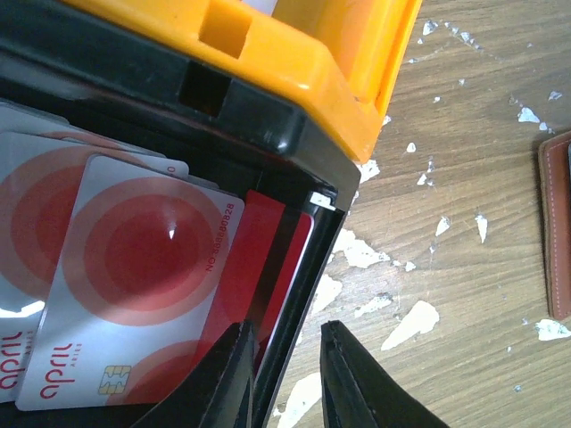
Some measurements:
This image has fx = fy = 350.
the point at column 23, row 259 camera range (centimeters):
10.6
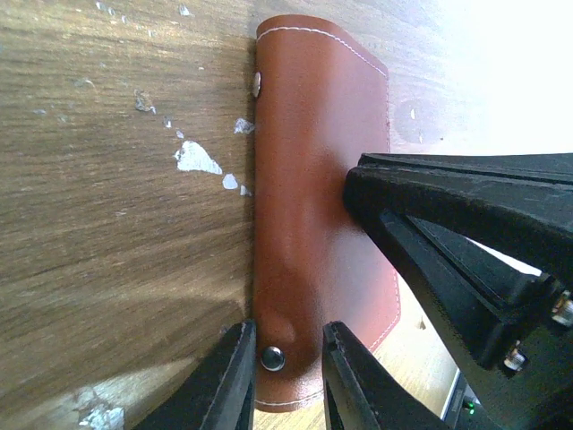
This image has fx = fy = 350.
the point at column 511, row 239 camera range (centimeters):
7.0
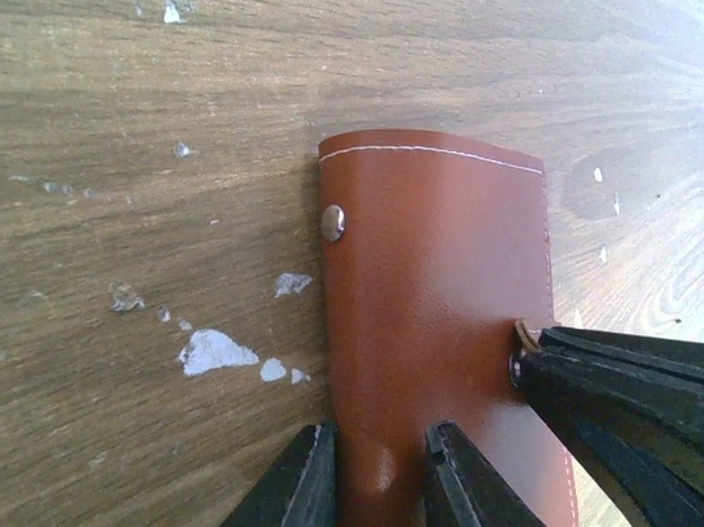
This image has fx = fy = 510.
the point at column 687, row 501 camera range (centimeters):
9.5
